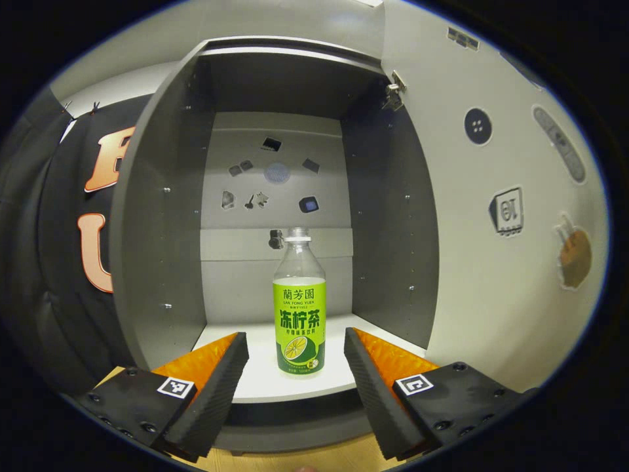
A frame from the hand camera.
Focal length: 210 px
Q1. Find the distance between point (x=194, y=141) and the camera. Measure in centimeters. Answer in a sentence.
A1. In camera coordinates, point (x=194, y=141) has a depth of 31.2 centimeters.

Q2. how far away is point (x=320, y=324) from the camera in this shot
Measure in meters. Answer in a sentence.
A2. Point (x=320, y=324) appears at a camera distance of 0.236 meters.

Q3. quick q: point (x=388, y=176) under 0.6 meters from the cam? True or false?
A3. True

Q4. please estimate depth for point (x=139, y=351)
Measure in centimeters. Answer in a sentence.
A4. From where the picture was taken, point (x=139, y=351) is about 11.7 centimeters away.

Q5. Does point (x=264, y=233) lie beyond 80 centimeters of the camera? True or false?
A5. False

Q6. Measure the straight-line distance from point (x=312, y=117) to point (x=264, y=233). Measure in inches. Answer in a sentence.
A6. Measured point to point, point (x=312, y=117) and point (x=264, y=233) are 15.6 inches apart.

